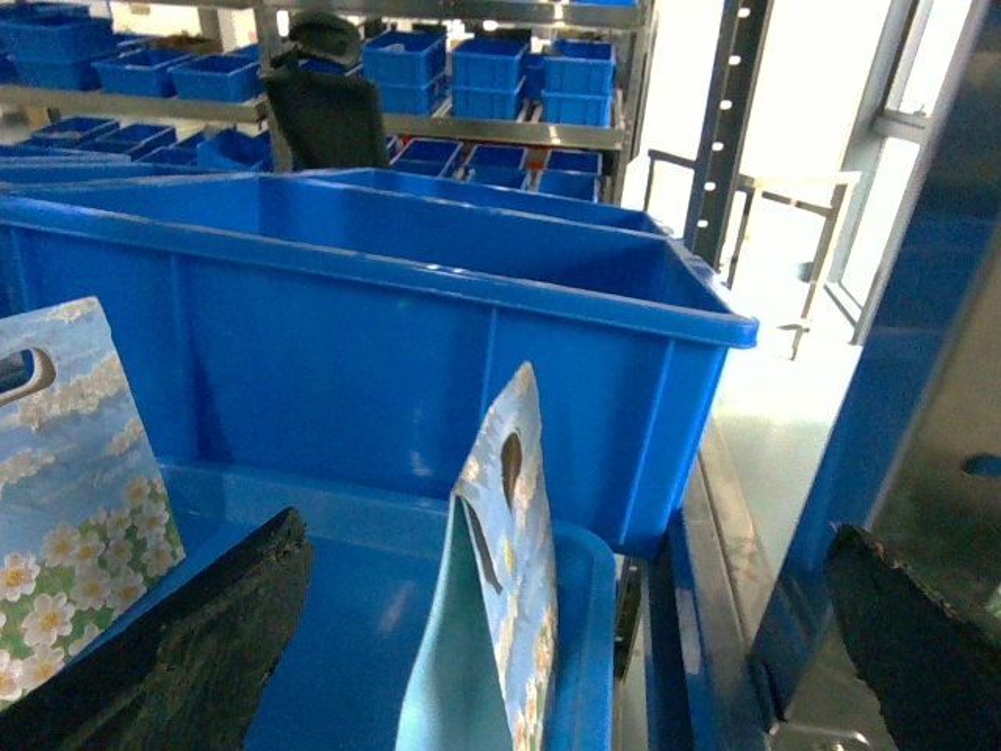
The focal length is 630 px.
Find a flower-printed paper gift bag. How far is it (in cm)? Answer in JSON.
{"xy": [88, 531], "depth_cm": 30.1}
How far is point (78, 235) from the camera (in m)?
0.363
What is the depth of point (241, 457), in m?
0.418
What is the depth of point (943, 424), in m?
0.182
